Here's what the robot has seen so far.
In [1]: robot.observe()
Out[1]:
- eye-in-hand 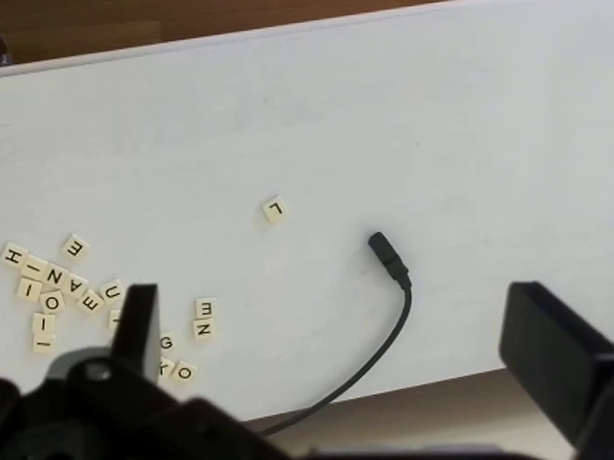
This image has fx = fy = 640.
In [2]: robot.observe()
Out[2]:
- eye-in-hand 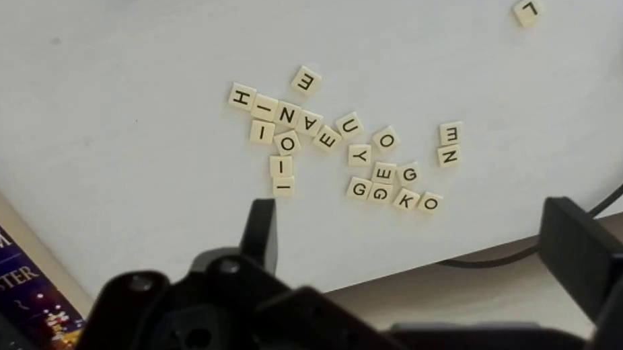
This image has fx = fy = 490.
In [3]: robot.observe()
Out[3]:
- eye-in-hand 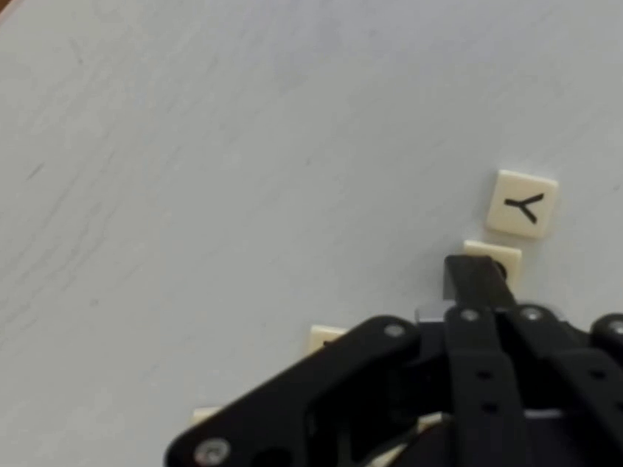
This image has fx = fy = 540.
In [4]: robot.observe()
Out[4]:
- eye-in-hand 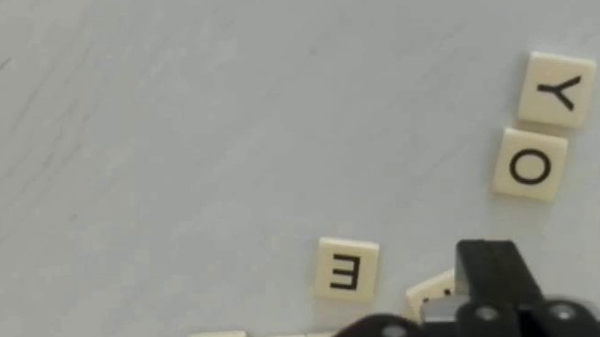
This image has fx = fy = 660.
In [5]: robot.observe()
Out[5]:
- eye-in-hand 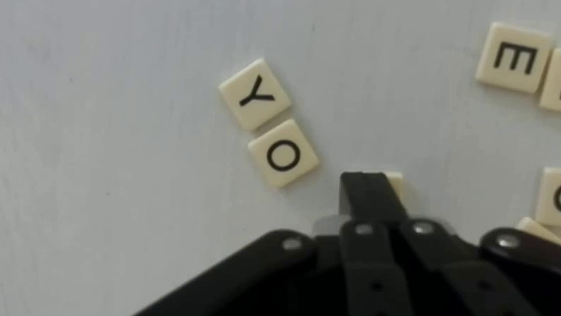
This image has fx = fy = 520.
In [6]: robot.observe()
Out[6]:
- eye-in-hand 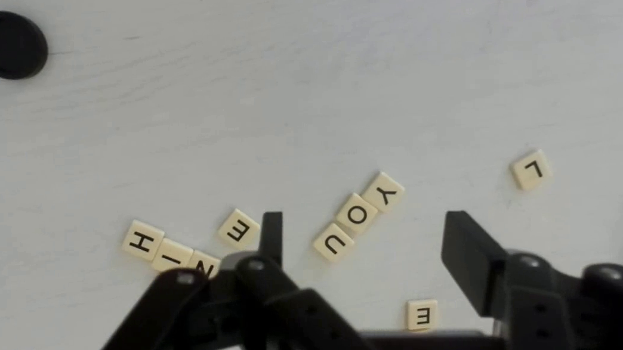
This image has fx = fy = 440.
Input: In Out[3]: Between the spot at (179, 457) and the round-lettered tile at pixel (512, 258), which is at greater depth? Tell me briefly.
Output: Looks like the round-lettered tile at pixel (512, 258).
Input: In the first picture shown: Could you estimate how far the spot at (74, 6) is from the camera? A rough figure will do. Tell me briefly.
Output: The spot at (74, 6) sits about 41 inches away.
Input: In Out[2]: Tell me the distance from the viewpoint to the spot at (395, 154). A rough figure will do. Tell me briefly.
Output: It's roughly 16 inches from the lens.
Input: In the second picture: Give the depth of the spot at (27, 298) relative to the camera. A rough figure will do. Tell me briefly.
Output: Its depth is about 17 inches.
